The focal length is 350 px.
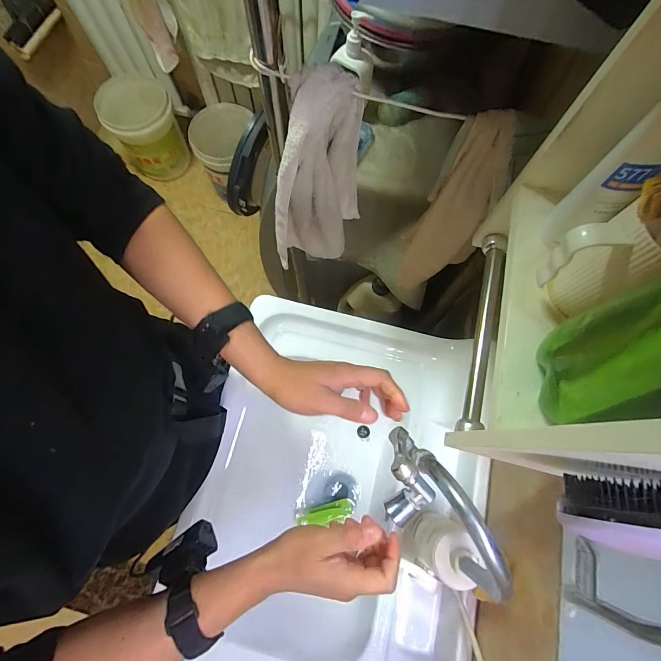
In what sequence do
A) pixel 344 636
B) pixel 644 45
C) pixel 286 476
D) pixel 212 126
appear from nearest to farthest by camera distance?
pixel 644 45 < pixel 344 636 < pixel 286 476 < pixel 212 126

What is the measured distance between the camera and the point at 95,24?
1372 millimetres

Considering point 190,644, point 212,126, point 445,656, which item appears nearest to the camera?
point 190,644

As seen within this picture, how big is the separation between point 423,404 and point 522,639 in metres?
0.333

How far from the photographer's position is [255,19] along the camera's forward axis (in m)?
0.379

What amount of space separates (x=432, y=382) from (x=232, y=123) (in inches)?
55.28

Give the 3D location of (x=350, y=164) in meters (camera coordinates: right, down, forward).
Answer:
(0.032, -0.259, 0.542)

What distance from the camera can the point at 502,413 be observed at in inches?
11.33

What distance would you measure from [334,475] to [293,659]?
0.952 feet

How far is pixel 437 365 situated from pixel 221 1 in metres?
1.322

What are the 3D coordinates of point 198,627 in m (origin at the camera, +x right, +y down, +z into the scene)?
(-0.119, 0.266, 0.311)

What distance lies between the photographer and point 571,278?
0.292m

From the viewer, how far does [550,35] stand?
321mm

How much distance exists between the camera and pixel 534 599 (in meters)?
0.396

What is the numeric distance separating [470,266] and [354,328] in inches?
11.43

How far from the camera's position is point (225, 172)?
1446 millimetres

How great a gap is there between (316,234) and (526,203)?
40.6 centimetres

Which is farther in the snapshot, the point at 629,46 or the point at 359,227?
the point at 359,227

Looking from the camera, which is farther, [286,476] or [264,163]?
[264,163]

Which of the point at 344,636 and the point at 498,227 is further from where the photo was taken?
the point at 344,636

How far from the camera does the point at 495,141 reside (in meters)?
0.414

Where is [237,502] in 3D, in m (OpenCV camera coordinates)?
(-0.193, 0.358, 0.720)

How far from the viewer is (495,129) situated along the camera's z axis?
1.338 feet
